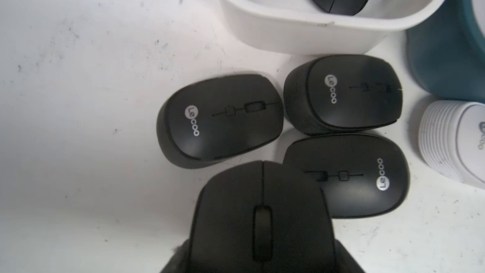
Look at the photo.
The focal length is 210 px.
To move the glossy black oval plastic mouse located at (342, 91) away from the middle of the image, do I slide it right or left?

right

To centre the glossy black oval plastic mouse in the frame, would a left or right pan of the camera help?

right

